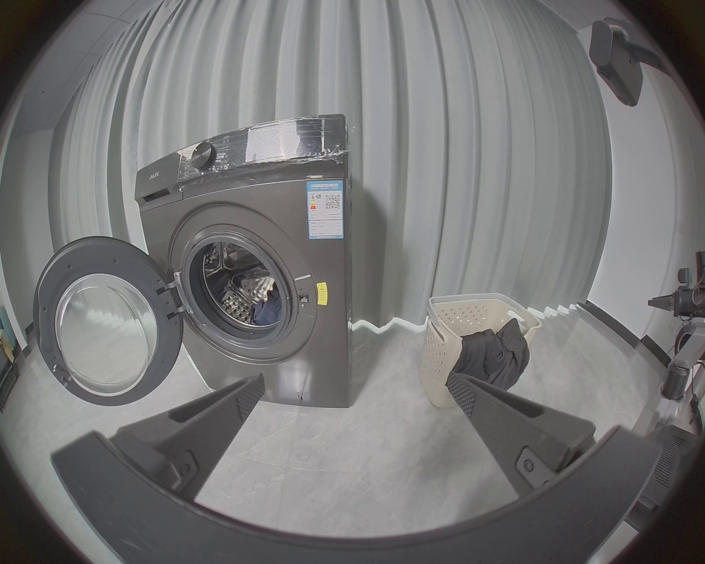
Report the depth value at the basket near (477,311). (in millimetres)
690 millimeters.
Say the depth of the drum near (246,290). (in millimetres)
757 millimeters.
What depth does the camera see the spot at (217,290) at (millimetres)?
627 millimeters.
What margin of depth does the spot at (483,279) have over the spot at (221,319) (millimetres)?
425 millimeters.
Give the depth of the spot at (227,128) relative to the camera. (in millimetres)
646 millimeters.
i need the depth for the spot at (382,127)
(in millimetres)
669 millimeters.
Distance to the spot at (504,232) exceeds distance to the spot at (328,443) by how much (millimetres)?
396 millimeters.
